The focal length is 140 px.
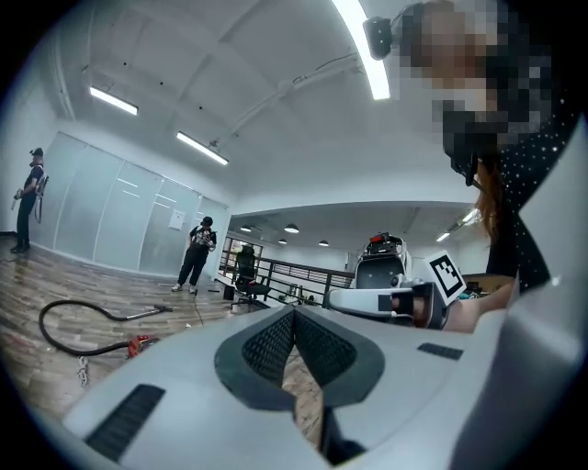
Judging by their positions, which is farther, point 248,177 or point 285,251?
point 285,251

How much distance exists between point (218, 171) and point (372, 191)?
4260 mm

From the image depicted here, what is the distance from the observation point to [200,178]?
342.1 cm

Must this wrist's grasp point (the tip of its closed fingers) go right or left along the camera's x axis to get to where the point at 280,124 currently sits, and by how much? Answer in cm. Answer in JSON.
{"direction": "left", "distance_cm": 31.6}

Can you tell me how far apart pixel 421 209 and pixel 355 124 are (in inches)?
155.60

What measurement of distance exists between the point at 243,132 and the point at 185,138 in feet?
4.644

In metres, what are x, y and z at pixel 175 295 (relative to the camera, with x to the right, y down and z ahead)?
(-2.254, 1.141, 2.047)

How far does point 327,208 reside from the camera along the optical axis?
2701 millimetres

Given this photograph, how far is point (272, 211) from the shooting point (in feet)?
11.218

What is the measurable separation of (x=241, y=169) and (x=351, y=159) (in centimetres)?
344.2

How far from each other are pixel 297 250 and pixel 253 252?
3.993m

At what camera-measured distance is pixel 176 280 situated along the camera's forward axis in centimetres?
286.4

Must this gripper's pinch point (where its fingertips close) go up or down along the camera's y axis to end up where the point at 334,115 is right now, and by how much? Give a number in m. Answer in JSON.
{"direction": "up", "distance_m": 2.443}

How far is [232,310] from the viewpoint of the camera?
85.01 inches

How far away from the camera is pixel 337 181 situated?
253.1cm

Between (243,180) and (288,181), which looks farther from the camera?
(243,180)

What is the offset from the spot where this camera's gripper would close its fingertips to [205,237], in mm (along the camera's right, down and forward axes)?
(-1797, -14, 2403)

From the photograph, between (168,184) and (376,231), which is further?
(376,231)

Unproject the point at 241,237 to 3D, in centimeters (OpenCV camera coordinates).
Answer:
(-243.2, 8.9, 610.2)

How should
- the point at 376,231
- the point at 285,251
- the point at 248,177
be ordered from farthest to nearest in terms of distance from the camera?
the point at 285,251 → the point at 376,231 → the point at 248,177

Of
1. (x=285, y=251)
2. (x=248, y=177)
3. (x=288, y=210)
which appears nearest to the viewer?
(x=288, y=210)

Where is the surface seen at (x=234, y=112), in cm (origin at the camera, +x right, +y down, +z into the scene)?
(-131.6, -271.9, 232.4)

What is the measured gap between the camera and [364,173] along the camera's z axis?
226.6 centimetres

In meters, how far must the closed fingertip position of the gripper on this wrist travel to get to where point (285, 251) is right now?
6.654

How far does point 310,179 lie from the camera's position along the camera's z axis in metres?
2.913

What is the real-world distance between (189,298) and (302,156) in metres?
3.996

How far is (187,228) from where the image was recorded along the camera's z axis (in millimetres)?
3245
